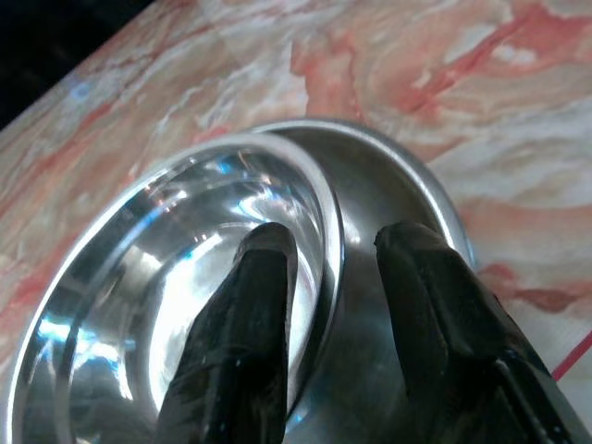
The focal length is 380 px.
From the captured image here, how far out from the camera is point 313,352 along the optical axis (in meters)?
0.09

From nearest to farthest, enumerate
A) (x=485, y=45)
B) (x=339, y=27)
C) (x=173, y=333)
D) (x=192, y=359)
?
1. (x=192, y=359)
2. (x=173, y=333)
3. (x=485, y=45)
4. (x=339, y=27)

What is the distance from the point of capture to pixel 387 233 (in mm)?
92

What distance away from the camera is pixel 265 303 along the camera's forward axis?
2.59 inches

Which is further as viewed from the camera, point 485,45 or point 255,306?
point 485,45

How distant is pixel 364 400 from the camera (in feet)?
0.37

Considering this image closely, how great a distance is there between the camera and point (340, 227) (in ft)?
0.36

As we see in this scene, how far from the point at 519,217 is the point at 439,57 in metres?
0.12

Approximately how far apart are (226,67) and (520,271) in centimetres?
32.0

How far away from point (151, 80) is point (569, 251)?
46.2cm

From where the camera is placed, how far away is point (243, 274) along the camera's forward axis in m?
0.07

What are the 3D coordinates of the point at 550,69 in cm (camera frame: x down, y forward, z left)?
(-7.3, 17.8, -12.3)

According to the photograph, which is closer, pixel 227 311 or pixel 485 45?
pixel 227 311

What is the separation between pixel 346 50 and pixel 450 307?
25.2 centimetres

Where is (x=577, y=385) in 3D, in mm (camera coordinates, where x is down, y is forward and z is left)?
(48, 108, -82)

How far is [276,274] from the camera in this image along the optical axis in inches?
2.86

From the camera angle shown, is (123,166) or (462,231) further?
(123,166)

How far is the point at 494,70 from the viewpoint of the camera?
195 millimetres

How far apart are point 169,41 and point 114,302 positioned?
458mm

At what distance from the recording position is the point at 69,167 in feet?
1.34

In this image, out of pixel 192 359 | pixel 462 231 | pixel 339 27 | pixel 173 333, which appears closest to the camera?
pixel 192 359

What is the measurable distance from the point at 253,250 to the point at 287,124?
0.12 meters

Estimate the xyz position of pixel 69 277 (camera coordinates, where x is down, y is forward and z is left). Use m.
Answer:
(0.026, 0.167, 0.102)
